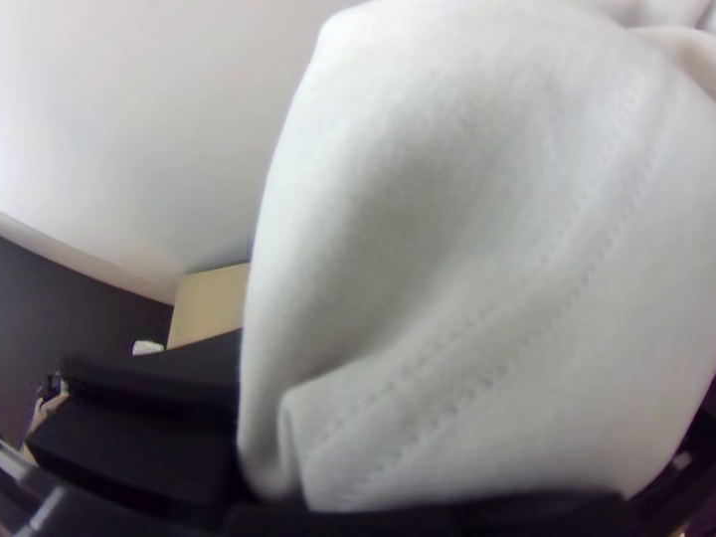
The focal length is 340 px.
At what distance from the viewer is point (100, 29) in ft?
0.718

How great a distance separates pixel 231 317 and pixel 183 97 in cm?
49.4

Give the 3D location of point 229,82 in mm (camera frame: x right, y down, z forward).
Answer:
(-141, -201, 314)

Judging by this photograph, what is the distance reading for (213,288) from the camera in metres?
0.808

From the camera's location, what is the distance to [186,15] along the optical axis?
0.741ft

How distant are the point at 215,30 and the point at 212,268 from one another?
776mm

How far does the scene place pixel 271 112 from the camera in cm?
36.0

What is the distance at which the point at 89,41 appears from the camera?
23.0 cm

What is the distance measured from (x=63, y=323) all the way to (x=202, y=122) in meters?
1.625

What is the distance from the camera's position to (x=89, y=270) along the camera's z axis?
1302 millimetres

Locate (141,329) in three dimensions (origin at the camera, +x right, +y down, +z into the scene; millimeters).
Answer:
(-1183, 374, 1601)

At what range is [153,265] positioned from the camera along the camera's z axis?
975mm

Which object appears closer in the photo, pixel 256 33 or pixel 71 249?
pixel 256 33

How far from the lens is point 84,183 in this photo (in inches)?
21.09

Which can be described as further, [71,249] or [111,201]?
[71,249]

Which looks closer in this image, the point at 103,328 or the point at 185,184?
the point at 185,184

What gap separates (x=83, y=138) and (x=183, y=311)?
0.611 meters

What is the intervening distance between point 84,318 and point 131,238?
103.8 cm

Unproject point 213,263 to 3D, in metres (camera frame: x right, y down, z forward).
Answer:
(-0.396, -0.008, 0.883)

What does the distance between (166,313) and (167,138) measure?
5.408 ft

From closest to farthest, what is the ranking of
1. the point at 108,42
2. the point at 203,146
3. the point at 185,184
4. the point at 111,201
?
the point at 108,42
the point at 203,146
the point at 185,184
the point at 111,201

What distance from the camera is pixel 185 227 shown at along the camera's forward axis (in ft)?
2.241

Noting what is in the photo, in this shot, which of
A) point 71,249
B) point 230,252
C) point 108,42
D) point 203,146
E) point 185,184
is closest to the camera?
point 108,42
